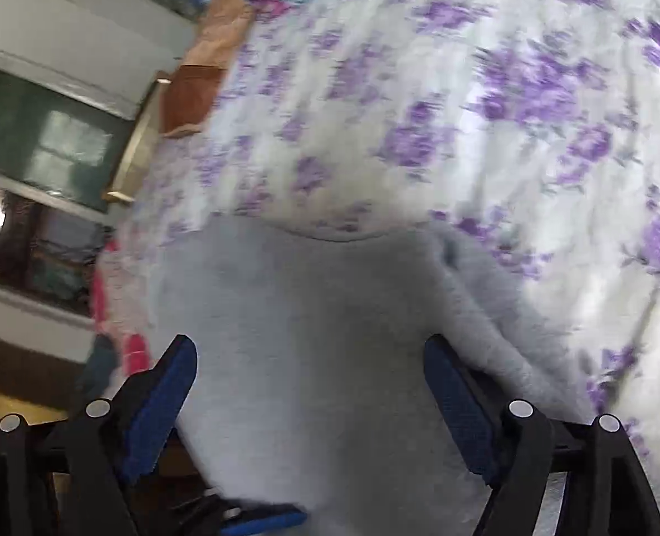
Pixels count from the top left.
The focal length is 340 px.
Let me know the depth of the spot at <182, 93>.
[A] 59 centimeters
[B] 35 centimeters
A
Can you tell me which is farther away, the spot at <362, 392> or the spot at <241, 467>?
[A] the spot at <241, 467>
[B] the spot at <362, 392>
A
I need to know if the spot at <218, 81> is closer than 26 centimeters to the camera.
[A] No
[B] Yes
A
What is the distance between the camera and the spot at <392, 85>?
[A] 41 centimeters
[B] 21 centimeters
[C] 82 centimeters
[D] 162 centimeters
B
